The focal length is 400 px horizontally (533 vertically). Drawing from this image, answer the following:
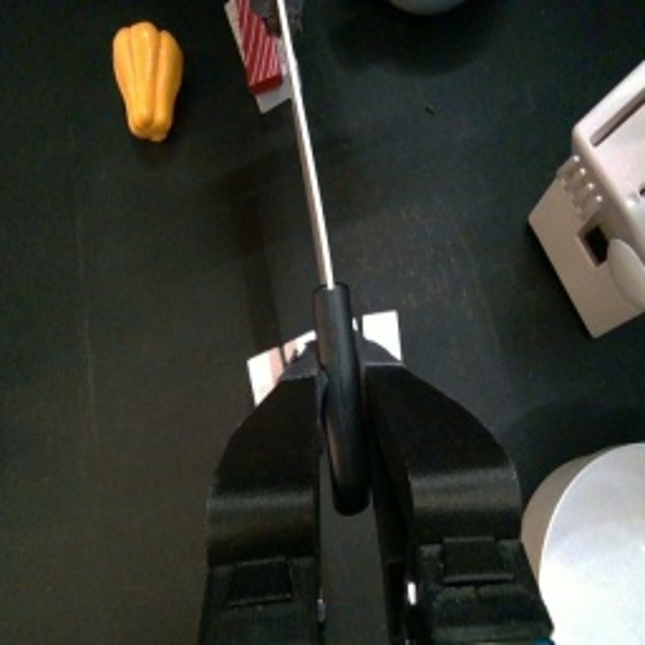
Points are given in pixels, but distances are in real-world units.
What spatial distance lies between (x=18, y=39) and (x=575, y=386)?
0.540m

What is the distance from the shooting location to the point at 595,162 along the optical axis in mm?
178

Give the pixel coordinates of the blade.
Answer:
(308, 152)

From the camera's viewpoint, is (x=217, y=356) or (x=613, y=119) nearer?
(x=613, y=119)

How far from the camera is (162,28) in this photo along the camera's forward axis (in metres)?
0.366

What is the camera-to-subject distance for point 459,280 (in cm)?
28.3

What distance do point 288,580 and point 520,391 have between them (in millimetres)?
239

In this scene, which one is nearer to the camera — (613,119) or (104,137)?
(613,119)

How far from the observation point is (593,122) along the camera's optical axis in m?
0.179

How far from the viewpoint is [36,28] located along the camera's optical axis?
38.6cm

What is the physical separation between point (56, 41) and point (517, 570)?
0.488 m

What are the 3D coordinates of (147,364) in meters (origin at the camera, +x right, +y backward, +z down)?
(-0.136, -0.302, 0.025)

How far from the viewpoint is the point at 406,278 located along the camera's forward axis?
28.9 centimetres

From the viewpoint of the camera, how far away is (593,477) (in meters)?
0.234

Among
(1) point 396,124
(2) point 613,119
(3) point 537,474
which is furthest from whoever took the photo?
(1) point 396,124

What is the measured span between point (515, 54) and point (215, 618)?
353mm

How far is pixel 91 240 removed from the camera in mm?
331

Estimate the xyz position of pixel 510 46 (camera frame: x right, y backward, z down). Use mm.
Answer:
(147, -309, -162)
